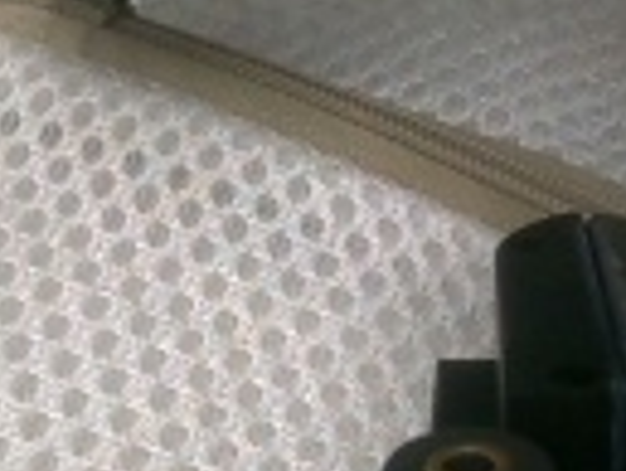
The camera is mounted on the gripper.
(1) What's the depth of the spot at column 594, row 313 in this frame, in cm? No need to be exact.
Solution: 8 cm
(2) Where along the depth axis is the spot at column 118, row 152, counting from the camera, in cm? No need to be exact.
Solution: 12 cm
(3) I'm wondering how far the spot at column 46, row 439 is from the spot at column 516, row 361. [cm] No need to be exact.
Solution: 5 cm
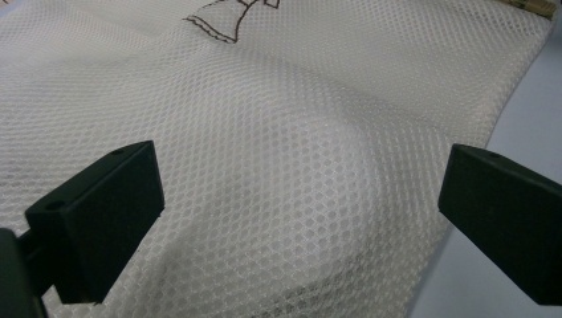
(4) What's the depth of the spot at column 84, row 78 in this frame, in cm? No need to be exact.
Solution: 17 cm
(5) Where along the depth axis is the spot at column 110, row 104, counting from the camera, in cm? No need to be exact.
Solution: 16 cm
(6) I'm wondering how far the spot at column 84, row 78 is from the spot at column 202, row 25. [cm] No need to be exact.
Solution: 9 cm
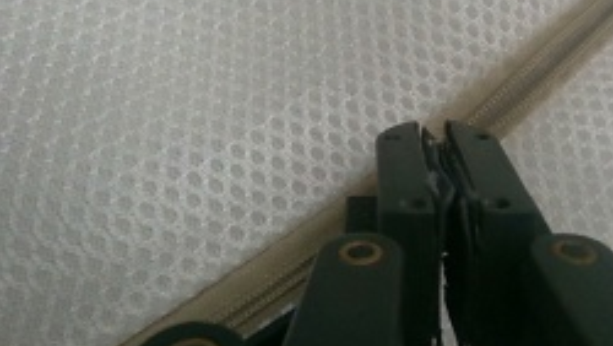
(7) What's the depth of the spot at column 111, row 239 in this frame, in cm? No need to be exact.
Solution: 10 cm
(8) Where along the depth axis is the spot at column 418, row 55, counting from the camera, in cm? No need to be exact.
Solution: 12 cm
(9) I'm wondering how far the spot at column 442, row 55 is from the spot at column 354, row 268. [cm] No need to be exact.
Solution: 7 cm
